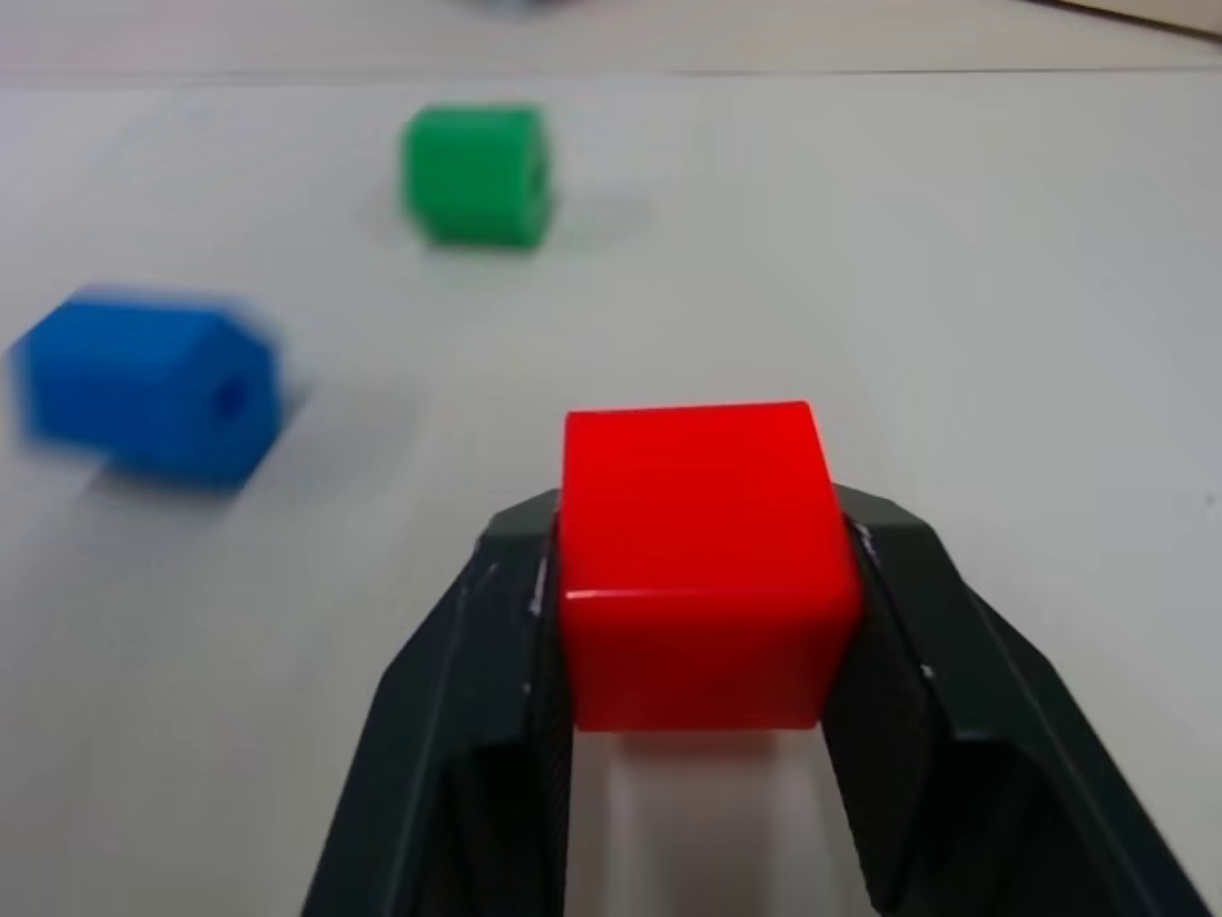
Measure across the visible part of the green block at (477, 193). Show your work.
Actual size ~ 3.1 cm
Opposite edges: (477, 106), (477, 243)
Size in the image = 243 - 106 = 137 px
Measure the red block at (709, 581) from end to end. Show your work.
Actual size ~ 3.6 cm
Opposite edges: (709, 407), (709, 728)
Size in the image = 728 - 407 = 321 px
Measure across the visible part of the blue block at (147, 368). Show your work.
Actual size ~ 2.8 cm
Opposite edges: (140, 471), (153, 300)
Size in the image = sqrt((153 - 140)**2 + (471 - 300)**2) = 171 px
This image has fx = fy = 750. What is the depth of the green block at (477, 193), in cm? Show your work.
Distance from the camera = focal length * actual size / size in the image = 750 * 3.1 / 137 = 17.0 cm
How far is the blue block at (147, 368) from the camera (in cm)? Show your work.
Distance from the camera = focal length * actual size / size in the image = 750 * 2.8 / 171 = 12.3 cm
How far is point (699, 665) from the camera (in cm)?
7.6
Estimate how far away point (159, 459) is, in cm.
12.2
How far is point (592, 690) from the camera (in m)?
0.080
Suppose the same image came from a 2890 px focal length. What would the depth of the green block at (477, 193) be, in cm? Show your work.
Distance from the camera = focal length * actual size / size in the image = 2890 * 3.1 / 137 = 65.4 cm
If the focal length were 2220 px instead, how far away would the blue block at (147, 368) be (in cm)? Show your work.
Distance from the camera = focal length * actual size / size in the image = 2220 * 2.8 / 171 = 36.4 cm
